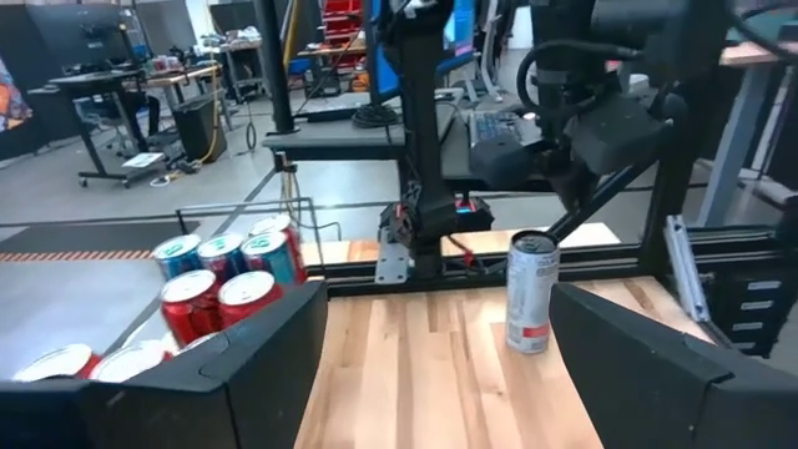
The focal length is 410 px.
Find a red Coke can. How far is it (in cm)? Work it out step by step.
Position in the image: (190, 299)
Edge pixels: (164, 319), (216, 295)
Size in the image = √((216 - 164)² + (319 - 295)²) = 57 px
Real size ≈ 5.5 cm
Distance = focal length · real size / size in the image = 410 · 5.5 / 57 = 39.6 cm
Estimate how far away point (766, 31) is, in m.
1.79
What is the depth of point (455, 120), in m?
1.30
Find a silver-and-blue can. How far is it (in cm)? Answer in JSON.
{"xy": [176, 255], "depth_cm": 46.8}
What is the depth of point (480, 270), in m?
0.65
